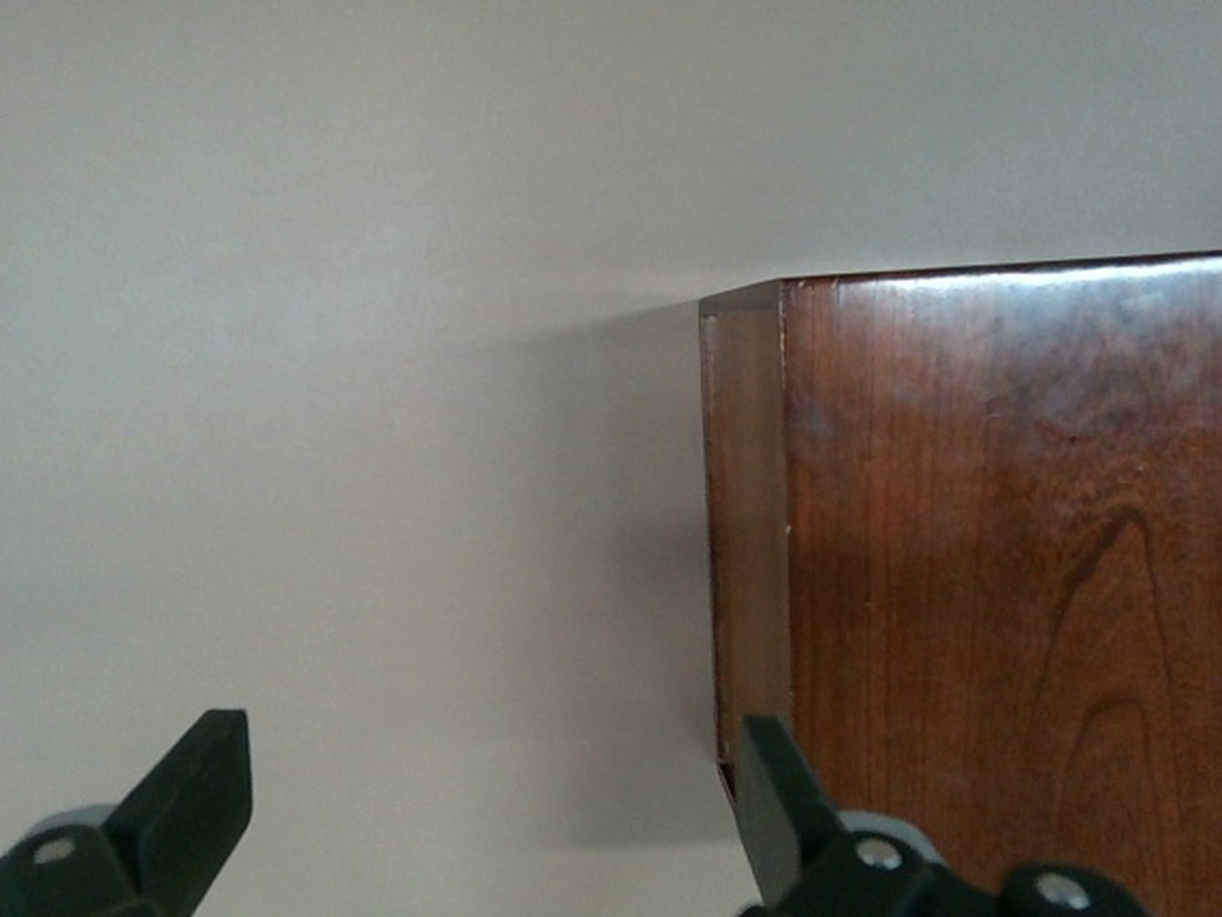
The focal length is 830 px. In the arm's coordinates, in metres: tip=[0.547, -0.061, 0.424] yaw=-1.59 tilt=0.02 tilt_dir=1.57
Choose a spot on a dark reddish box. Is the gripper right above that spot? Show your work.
Dark reddish box: pixel (966, 567)
Spot straight below the gripper: (543, 479)
Offset right in the picture ≈ 0.200 m
Offset up in the picture ≈ -0.018 m
Picture right, in the arm's axes = (cos(yaw), sin(yaw)) = (cos(-1.59), sin(-1.59)) = (-0.019, -1.000)
Picture up, in the arm's axes = (-sin(yaw), cos(yaw)) = (1.000, -0.019)
Move = offset right × picture right + offset up × picture up = 0.200 × (-0.019, -1.000) + (-0.018) × (1.000, -0.019) = (-0.022, -0.200) m
Target = tip + move = (0.547, -0.061) + (-0.022, -0.200) = (0.525, -0.261) m
Length of the move = √((-0.022)² + (-0.200)²) = 0.201 m
Lined up (within 0.02 m)? 0.201 ≥ 0.02, so no
